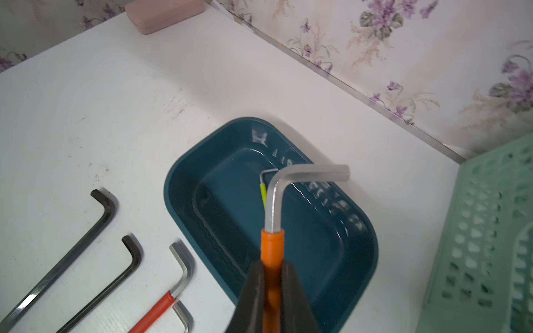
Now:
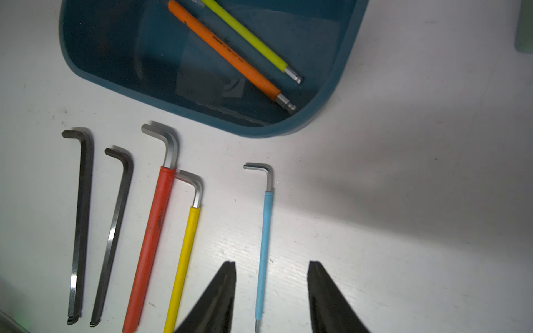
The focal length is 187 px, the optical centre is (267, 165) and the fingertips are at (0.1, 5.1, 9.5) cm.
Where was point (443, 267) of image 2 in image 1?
out of view
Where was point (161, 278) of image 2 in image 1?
out of view
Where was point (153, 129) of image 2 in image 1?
[180, 253]
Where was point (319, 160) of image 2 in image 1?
out of view
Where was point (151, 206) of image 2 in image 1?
[135, 324]
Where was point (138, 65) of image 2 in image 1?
[195, 190]
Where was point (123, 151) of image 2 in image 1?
[140, 249]
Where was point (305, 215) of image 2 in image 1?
out of view
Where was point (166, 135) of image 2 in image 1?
[187, 266]
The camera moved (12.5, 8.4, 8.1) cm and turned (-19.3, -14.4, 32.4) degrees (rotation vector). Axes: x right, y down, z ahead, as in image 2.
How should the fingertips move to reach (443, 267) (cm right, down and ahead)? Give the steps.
In image 1: out of view, so can't triangulate
Depth ≈ 13.7 cm
Right of the camera ≈ 12.9 cm
Down from the camera ≈ 7.0 cm
Offset = (right, down, depth) - fingertips = (12.9, 7.0, 13.7) - (0.1, 5.1, 9.5) = (12.8, 1.9, 4.2) cm
Between the fingers? no
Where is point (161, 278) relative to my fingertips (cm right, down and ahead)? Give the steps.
In image 1: out of view, so can't triangulate
Depth ≈ 20.8 cm
Right of the camera ≈ -11.8 cm
Down from the camera ≈ 11.8 cm
Offset = (right, down, depth) - fingertips = (-11.8, 11.8, 20.8) - (0.1, 5.1, 9.5) = (-11.9, 6.7, 11.3) cm
Between the fingers? no
